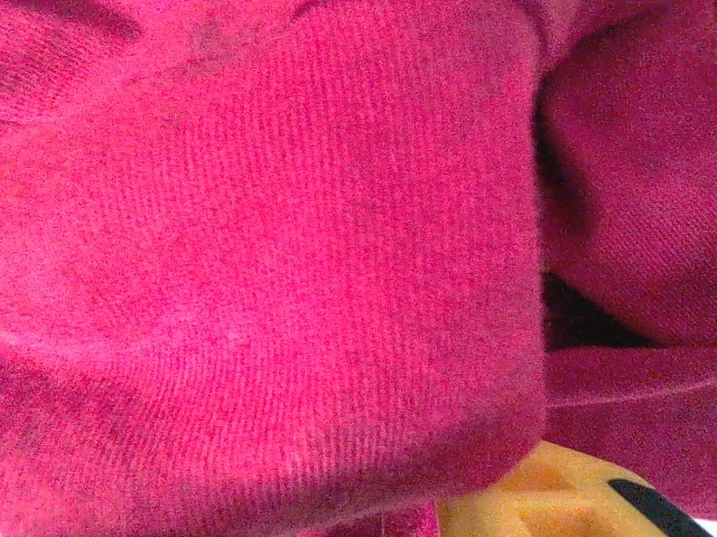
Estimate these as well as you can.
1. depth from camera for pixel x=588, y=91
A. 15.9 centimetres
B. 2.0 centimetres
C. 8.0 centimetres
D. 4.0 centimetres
C. 8.0 centimetres
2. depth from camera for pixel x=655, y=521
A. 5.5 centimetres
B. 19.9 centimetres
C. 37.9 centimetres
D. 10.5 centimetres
A. 5.5 centimetres
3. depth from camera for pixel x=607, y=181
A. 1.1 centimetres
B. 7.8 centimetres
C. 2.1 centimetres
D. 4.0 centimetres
B. 7.8 centimetres
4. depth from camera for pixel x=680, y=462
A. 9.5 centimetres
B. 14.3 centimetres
A. 9.5 centimetres
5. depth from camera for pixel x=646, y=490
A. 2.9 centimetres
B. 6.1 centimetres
B. 6.1 centimetres
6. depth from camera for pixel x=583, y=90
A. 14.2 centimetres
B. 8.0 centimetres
B. 8.0 centimetres
